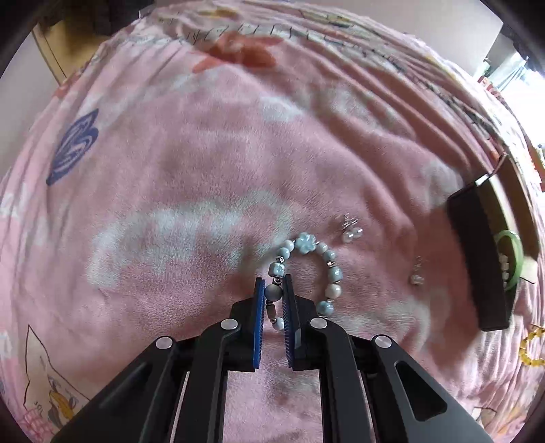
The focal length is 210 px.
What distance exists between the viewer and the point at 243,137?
156 millimetres

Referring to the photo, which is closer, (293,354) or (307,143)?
(293,354)

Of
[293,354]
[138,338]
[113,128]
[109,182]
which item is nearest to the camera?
[293,354]

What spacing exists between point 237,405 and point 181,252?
11.5 cm

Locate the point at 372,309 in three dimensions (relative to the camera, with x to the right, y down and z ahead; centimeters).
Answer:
(7.1, 5.3, 12.9)

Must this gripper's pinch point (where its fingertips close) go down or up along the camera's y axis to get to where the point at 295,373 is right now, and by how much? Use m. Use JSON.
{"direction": "down", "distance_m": 0.059}

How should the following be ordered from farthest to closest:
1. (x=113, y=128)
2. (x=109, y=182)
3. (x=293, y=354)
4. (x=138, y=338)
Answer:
(x=113, y=128) → (x=109, y=182) → (x=138, y=338) → (x=293, y=354)

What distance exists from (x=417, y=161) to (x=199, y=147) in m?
0.203

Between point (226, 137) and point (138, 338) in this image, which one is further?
point (226, 137)

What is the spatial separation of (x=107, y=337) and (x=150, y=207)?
0.111 m

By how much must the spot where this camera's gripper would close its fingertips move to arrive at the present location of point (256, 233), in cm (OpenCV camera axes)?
(-1.0, -3.6, 0.7)

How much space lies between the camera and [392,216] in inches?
5.90

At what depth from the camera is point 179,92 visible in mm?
171

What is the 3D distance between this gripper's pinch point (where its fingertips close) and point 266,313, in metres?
0.016

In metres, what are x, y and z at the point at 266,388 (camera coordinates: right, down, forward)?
(-0.003, 0.104, 0.114)

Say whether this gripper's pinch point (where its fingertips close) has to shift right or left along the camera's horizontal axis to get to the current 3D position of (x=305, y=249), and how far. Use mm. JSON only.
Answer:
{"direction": "right", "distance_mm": 23}

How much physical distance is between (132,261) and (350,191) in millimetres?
171

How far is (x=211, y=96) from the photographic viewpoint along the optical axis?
0.170 metres

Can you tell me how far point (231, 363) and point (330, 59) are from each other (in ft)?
1.088

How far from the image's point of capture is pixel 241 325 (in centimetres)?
8.0

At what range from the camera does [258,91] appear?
17.9 cm

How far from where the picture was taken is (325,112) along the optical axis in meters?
0.177

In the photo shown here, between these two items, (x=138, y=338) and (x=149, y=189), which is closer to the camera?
(x=138, y=338)

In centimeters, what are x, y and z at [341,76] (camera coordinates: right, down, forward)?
(8.6, -19.3, 19.1)

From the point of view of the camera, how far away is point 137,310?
0.120m

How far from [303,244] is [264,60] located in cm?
23.6

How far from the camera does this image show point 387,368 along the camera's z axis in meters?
0.050
